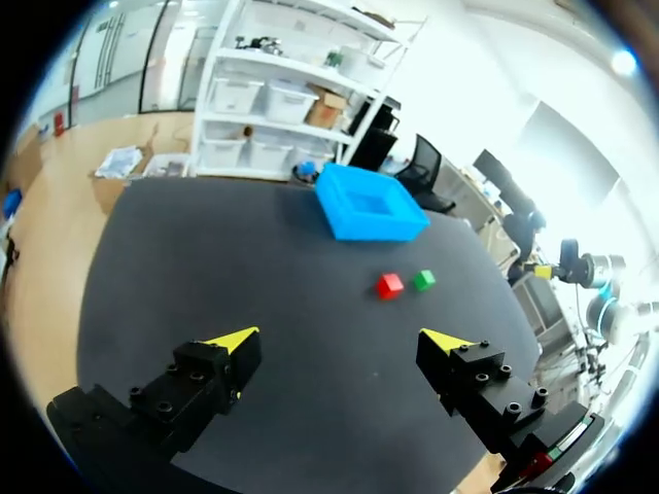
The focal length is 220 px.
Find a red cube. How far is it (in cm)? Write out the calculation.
Position in the image: (389, 285)
Edge pixels: (377, 286), (403, 286)
Apparent span = 403 − 377 = 26 px
True span ≈ 4.4 cm
Distance = focal length × true span / apparent span = 220 × 4.4 / 26 = 37.2 cm
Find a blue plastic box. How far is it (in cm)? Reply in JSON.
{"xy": [367, 205], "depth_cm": 53.1}
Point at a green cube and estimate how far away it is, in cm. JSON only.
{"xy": [424, 280], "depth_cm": 40.0}
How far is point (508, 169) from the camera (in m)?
2.303
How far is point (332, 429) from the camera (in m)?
0.188
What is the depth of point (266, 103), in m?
1.083
